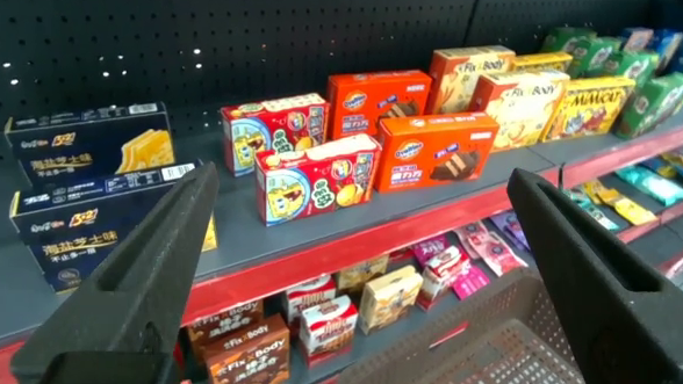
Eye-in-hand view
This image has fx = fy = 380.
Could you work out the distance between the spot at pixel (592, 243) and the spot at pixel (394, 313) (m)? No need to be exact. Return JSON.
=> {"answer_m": 0.78}
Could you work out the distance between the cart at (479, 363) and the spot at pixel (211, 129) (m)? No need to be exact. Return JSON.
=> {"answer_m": 0.55}
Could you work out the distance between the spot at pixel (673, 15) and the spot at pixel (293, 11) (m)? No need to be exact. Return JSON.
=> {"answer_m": 1.02}
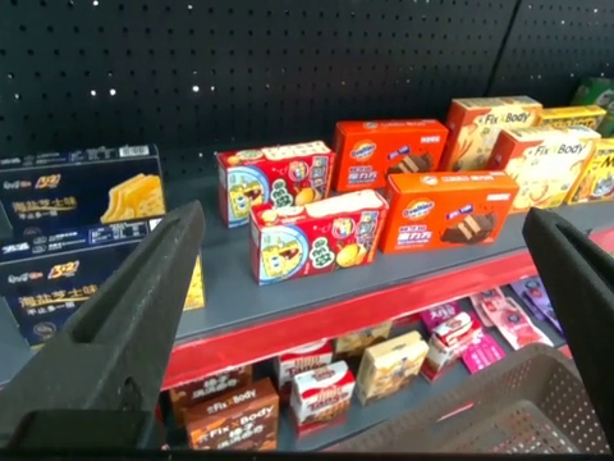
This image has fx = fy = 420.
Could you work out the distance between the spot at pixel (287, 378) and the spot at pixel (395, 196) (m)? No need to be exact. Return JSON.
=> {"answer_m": 0.44}
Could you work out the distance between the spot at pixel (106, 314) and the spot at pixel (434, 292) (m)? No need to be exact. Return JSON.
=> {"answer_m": 0.51}
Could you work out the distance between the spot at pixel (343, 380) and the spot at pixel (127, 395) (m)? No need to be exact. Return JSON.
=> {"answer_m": 0.69}
